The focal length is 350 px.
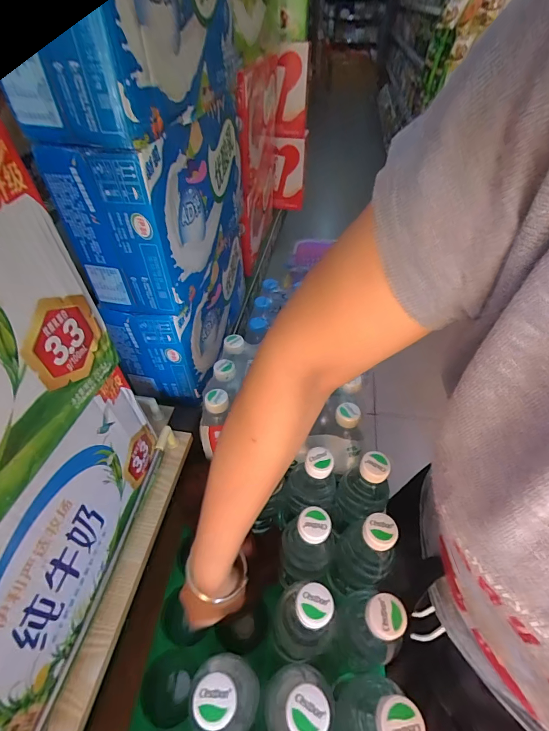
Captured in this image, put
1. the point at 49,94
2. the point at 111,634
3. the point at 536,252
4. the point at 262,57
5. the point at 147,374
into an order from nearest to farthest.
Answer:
the point at 536,252 < the point at 49,94 < the point at 111,634 < the point at 147,374 < the point at 262,57

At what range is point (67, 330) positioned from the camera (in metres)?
0.268

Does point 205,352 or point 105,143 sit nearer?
point 105,143

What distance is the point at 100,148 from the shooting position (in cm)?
32.7

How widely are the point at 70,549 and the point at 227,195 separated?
53.8 cm

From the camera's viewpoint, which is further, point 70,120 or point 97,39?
point 70,120

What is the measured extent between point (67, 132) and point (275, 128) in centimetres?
84.5

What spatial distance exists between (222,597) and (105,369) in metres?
0.248

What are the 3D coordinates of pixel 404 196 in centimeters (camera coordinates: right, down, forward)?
(6.5, -8.5, 17.5)

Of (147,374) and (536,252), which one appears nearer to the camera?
(536,252)

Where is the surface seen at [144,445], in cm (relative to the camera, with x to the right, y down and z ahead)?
(-16.0, 9.8, 43.1)

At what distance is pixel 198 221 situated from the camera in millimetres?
470

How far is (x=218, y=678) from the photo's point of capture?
270 millimetres

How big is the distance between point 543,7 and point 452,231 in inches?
3.03

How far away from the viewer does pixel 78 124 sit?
31.5 cm

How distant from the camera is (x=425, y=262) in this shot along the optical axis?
0.581ft

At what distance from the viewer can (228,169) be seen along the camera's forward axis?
573 mm

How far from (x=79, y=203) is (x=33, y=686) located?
1.454 feet

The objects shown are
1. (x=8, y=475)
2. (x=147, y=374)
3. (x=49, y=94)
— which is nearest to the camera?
(x=8, y=475)

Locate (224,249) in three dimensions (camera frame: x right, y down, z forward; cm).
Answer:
(-8.7, -19.9, 60.2)

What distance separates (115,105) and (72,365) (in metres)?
0.227

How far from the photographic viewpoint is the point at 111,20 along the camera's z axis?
0.900 ft

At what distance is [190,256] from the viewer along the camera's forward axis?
46.0cm
